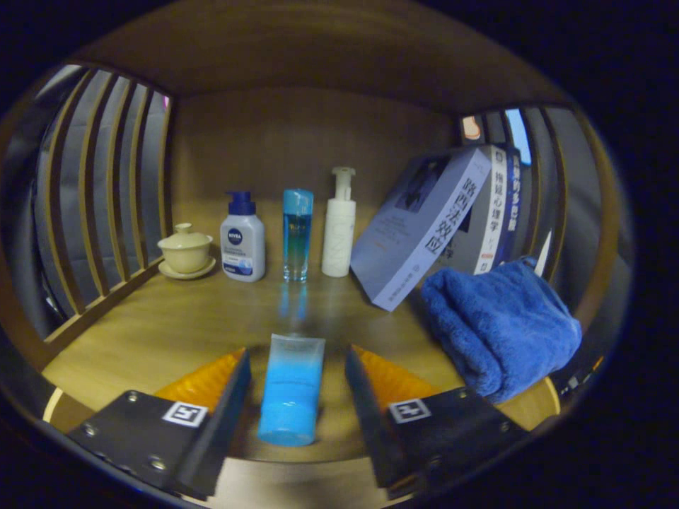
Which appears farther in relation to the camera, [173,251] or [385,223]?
[385,223]

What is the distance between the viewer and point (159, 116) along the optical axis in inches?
8.76

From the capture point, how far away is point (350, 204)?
31.6 cm

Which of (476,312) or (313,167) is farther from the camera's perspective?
(313,167)

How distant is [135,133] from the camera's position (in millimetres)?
171

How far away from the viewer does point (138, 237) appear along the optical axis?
228 millimetres

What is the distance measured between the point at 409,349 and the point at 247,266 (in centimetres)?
21.9

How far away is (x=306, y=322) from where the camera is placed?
22.0cm

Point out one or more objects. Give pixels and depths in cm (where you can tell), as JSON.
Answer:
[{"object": "tall clear blue bottle", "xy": [297, 233]}, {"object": "wooden counter", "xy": [175, 332], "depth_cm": 16.2}, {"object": "light blue plastic squeeze tube", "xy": [291, 396], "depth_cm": 9.9}, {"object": "saucer", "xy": [187, 276], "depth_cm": 26.0}, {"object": "slim white pump bottle", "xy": [339, 226], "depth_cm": 32.6}, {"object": "folded blue towel", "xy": [500, 329]}]

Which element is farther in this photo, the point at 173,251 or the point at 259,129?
the point at 259,129

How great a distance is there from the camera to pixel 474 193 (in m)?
0.224

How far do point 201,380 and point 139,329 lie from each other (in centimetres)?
13.7

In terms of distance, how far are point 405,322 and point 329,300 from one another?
0.308ft

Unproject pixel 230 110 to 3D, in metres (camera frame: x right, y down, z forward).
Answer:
(-0.161, -0.275, 0.275)

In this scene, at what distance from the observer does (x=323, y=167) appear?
0.343m

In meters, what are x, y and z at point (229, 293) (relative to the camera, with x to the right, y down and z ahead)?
(-0.131, 0.054, 0.252)

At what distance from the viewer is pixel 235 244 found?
27.0 centimetres

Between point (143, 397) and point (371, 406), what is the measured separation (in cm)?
9.8
